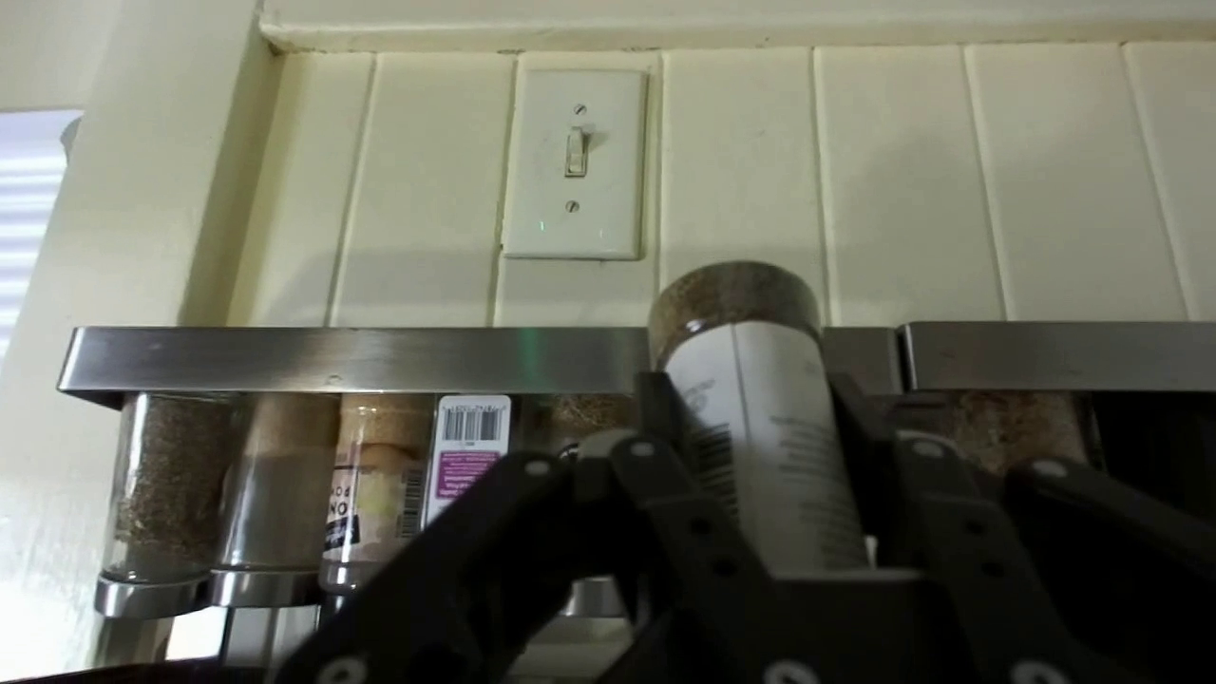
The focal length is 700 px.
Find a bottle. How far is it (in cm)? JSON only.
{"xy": [788, 475], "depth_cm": 13.4}
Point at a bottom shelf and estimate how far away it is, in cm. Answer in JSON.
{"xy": [361, 361], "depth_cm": 25.1}
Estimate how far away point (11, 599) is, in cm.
29.5
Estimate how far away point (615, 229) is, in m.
0.355
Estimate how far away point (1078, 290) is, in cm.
33.2
